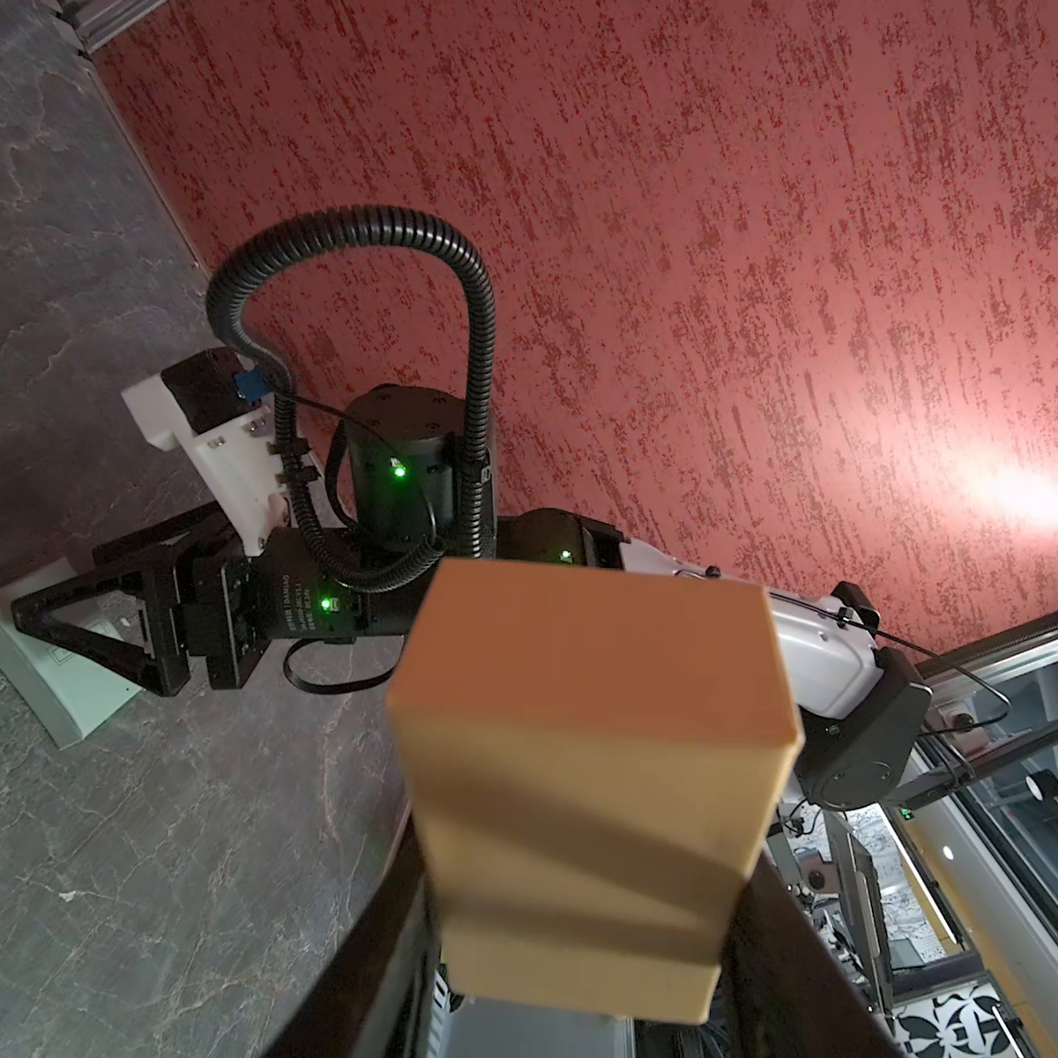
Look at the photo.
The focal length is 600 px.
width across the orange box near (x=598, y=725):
4 cm
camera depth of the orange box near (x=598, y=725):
7 cm
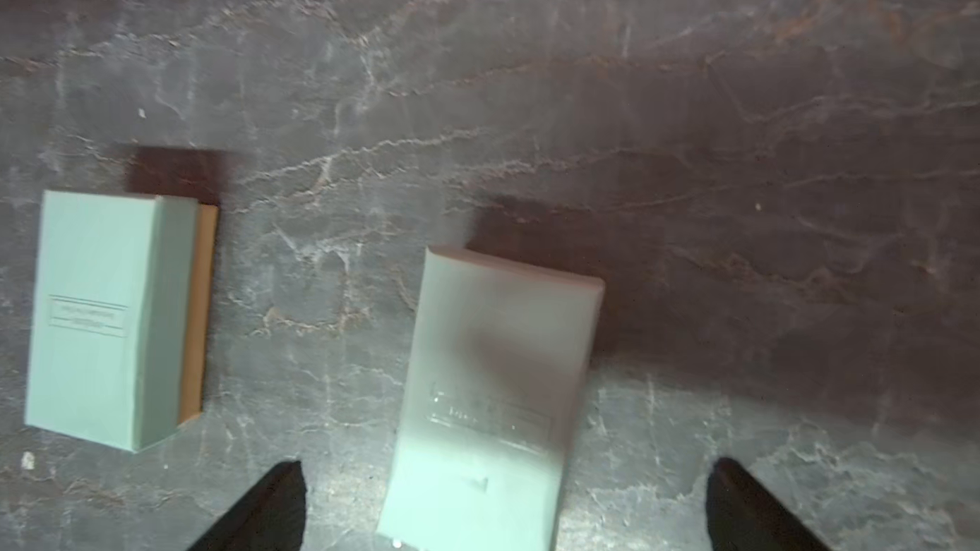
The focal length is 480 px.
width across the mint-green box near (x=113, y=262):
5 cm
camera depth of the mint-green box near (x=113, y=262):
16 cm
